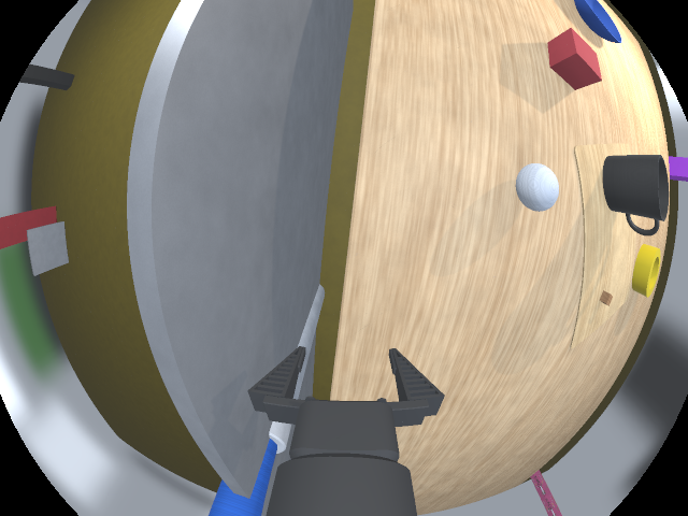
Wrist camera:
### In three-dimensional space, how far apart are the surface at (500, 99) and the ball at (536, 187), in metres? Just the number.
0.108

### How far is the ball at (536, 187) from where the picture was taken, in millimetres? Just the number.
150

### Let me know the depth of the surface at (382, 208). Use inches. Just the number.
7.9

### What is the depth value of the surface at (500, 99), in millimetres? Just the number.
165

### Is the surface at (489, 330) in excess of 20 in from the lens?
no

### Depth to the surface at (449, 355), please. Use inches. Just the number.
9.5

